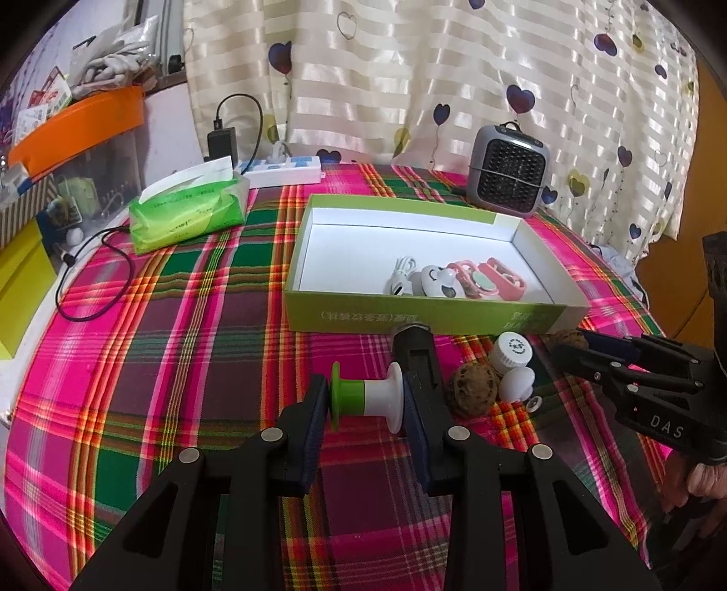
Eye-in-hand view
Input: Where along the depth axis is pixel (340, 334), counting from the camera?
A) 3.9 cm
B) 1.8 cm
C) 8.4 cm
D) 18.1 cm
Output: D
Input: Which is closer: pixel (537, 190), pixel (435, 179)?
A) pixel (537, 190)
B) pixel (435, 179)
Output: A
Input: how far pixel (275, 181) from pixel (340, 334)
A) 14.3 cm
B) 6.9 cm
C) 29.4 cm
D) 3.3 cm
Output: C
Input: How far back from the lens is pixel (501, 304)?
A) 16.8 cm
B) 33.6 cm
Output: A
